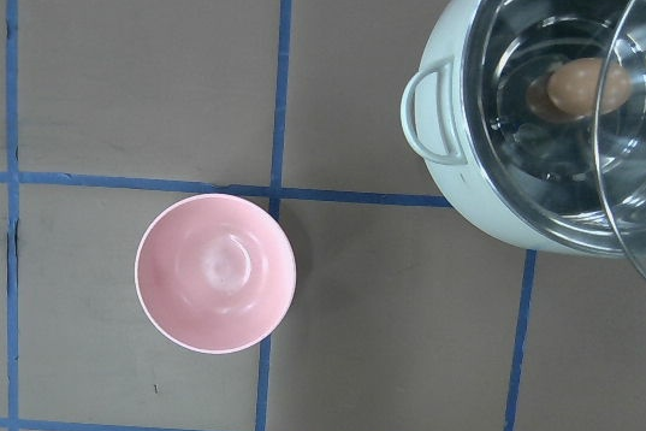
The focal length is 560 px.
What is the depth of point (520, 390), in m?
0.533
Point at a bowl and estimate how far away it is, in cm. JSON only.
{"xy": [214, 257], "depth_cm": 50.9}
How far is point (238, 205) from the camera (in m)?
0.463
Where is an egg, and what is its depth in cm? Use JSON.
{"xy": [573, 84], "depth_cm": 42.2}
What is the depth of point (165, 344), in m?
0.530
